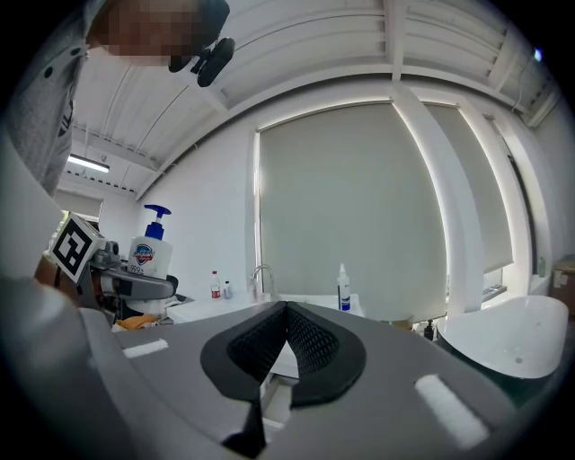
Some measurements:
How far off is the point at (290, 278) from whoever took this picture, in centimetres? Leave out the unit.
105.1
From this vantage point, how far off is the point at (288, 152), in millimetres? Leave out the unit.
1205
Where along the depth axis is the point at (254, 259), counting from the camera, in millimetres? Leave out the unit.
1115
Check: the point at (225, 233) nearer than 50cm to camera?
no
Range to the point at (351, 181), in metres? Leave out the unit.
0.968
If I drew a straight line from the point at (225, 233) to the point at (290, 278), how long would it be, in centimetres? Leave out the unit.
66.4
